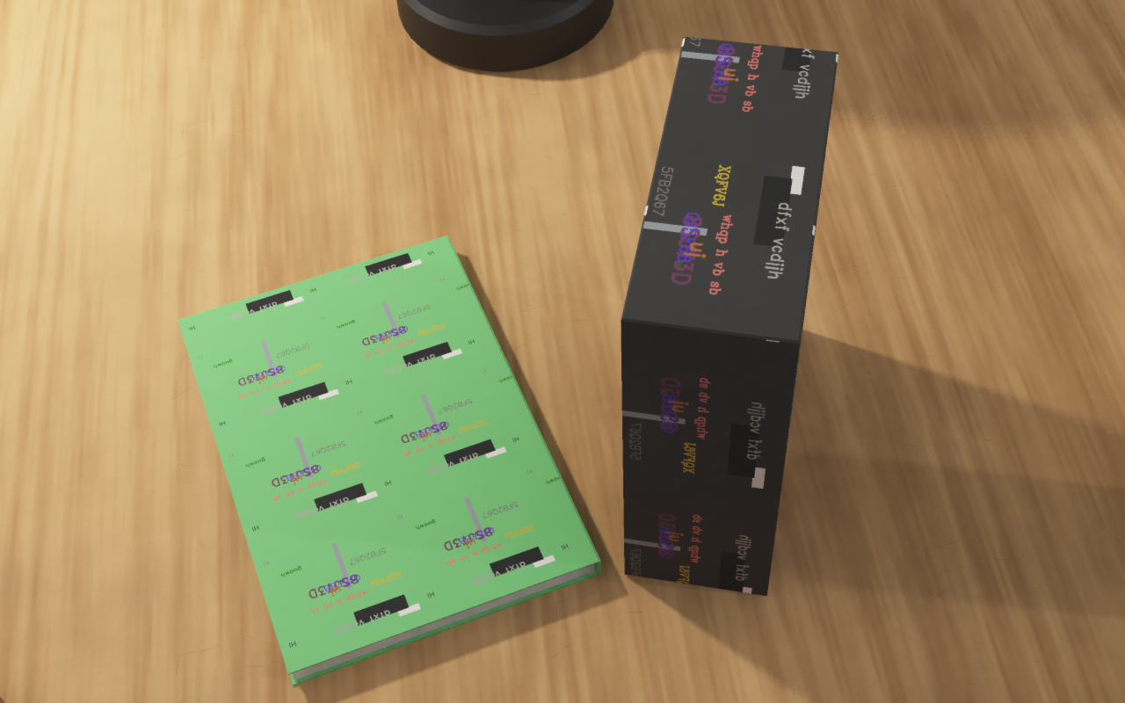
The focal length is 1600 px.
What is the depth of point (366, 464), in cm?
75.7
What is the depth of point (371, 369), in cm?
79.1
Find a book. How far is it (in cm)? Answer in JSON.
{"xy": [381, 458], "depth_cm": 75.9}
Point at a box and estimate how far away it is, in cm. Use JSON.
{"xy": [721, 311], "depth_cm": 58.2}
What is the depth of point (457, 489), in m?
0.75
